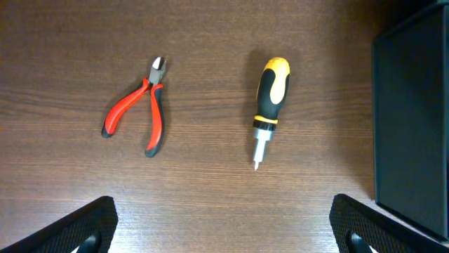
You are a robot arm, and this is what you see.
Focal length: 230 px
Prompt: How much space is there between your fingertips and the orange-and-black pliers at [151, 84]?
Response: 0.19 metres

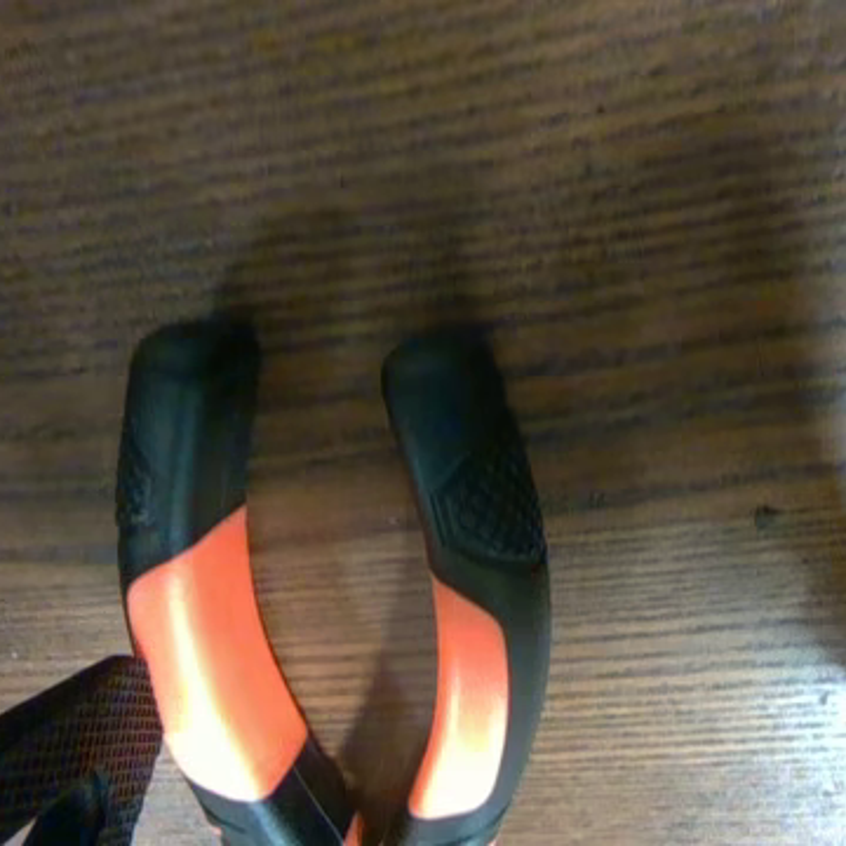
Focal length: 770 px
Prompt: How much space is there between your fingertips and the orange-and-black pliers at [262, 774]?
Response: 0.04 metres

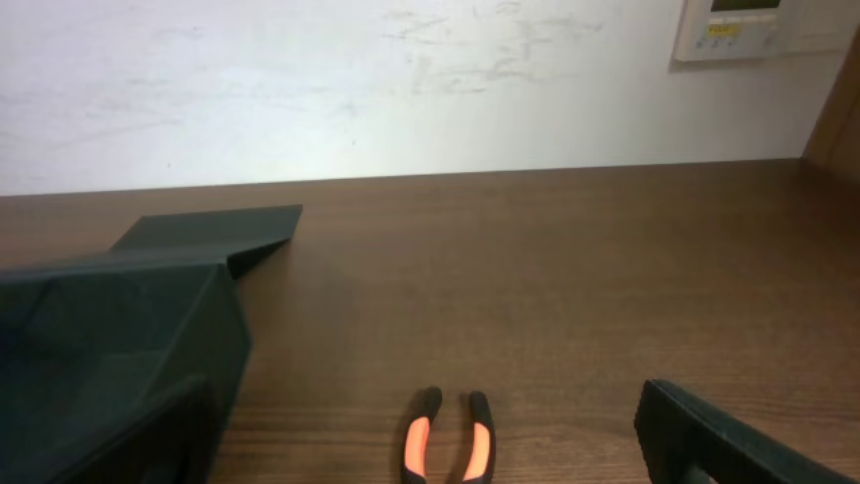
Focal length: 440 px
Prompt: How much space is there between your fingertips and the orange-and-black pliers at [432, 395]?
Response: 0.21 metres

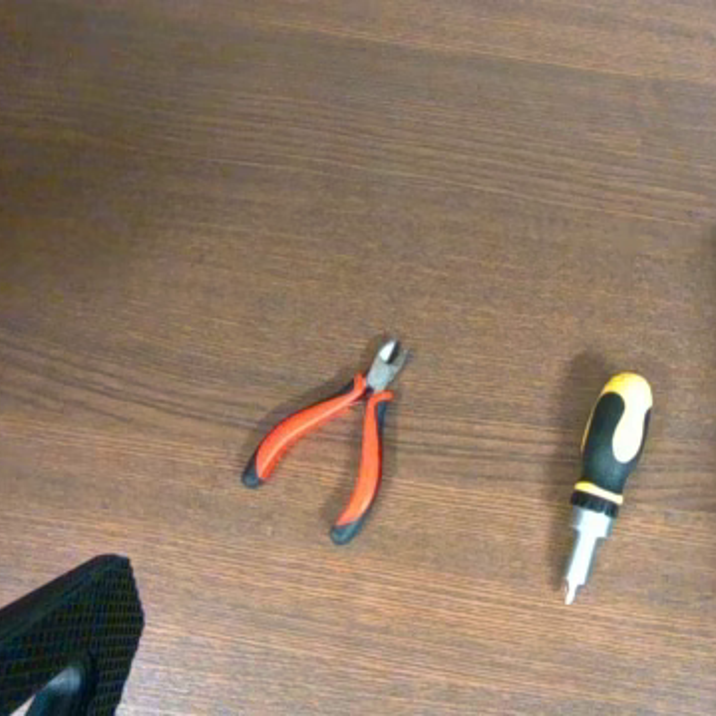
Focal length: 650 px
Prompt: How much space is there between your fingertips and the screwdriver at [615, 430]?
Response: 0.24 metres

